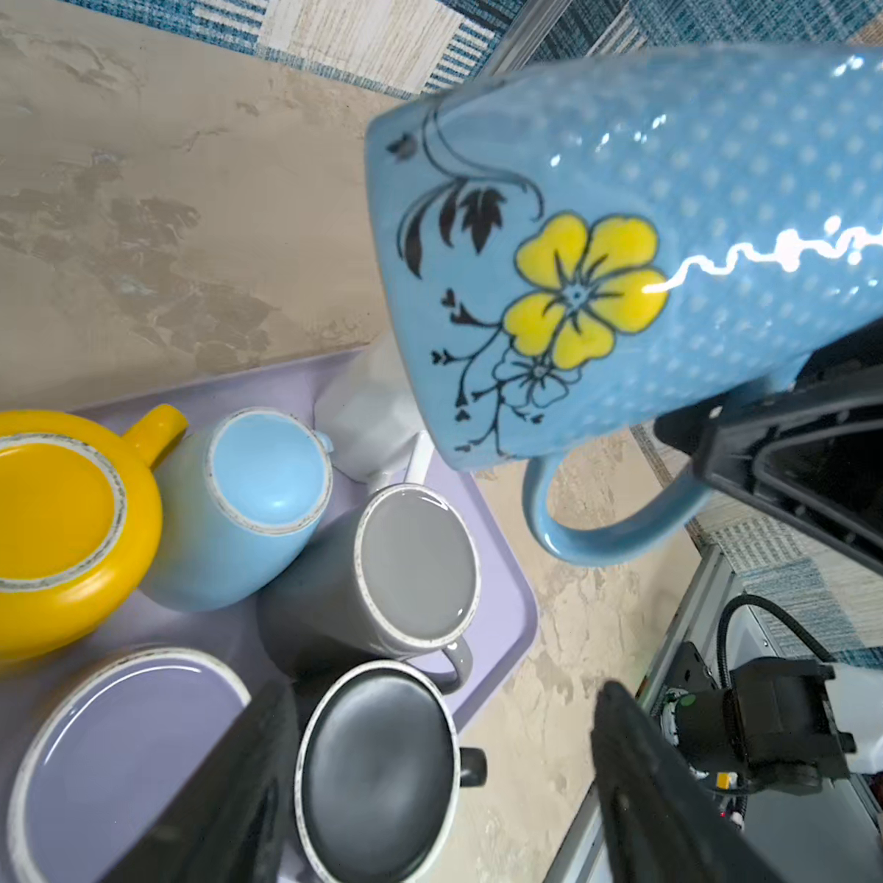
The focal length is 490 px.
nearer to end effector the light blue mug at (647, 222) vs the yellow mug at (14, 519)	the light blue mug
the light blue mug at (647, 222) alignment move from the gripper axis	right: 3.3 cm, up: 7.9 cm
